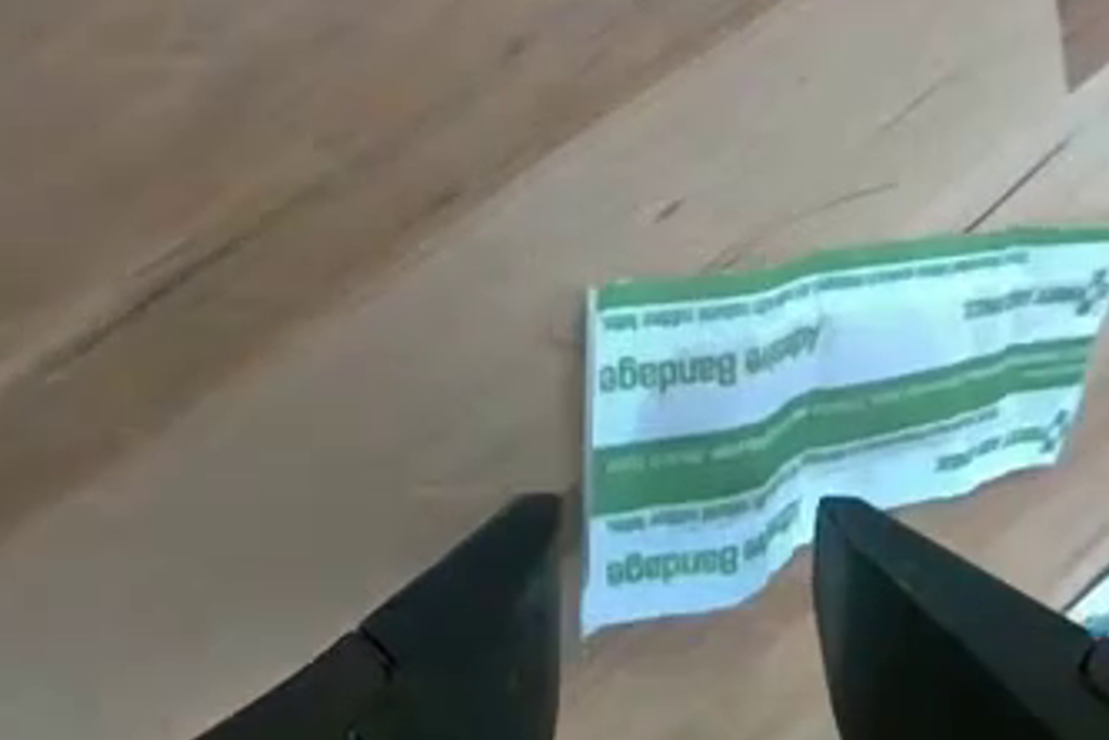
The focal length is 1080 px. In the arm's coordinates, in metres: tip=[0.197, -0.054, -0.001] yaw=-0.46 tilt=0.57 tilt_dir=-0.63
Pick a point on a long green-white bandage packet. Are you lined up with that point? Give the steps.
Long green-white bandage packet: pixel (854, 395)
Where the gripper would land: (659, 533)
Gap right in the image ≈ 0.026 m
Gap up in the image ≈ 0.009 m
Image right, in the arm's axes = (cos(yaw), sin(yaw)) = (cos(-0.46), sin(-0.46)) = (0.896, -0.444)
Image up, in the arm's axes = (-sin(yaw), cos(yaw)) = (0.444, 0.896)
Move = gap right × image right + gap up × image up = 0.026 × (0.896, -0.444) + 0.009 × (0.444, 0.896) = (0.027, -0.003) m
Target = tip + move = (0.197, -0.054) + (0.027, -0.003) = (0.224, -0.057) m
Length of the move = √(0.027² + (-0.003)²) = 0.027 m
Lined up (within 0.02 m)? 0.027 ≥ 0.02, so no
